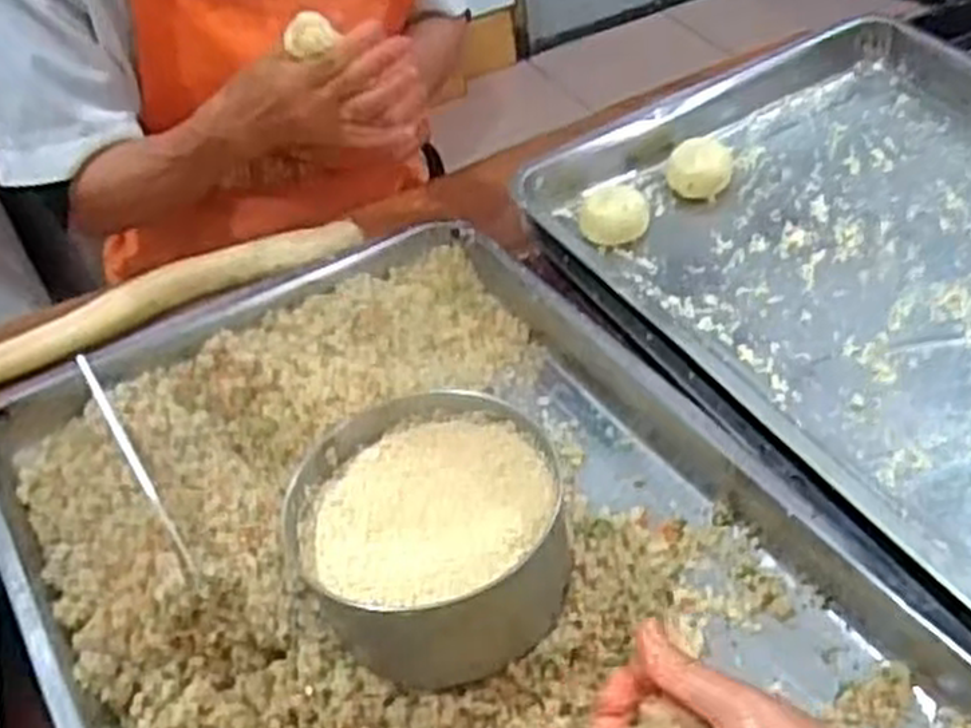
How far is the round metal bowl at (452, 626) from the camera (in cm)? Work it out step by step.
Edge pixels: (432, 391), (430, 691)
Physical size ≈ 16.2 cm
Size in pixels = √((432 − 430)² + (691 − 391)²) = 300 px
Focal length ≈ 1030 px
Depth = focal length × physical size / size in pixels = 1030 × 16.2 / 300 = 55.6 cm
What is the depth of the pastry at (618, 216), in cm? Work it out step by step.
Edge pixels: (575, 213), (652, 213)
Physical size ≈ 6.0 cm
Size in pixels = 652 − 575 = 77 px
Depth = focal length × physical size / size in pixels = 1030 × 6.0 / 77 = 80.3 cm
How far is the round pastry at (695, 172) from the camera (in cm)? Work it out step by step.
Edge pixels: (664, 169), (735, 169)
Physical size ≈ 5.8 cm
Size in pixels = 735 − 664 = 71 px
Depth = focal length × physical size / size in pixels = 1030 × 5.8 / 71 = 84.1 cm
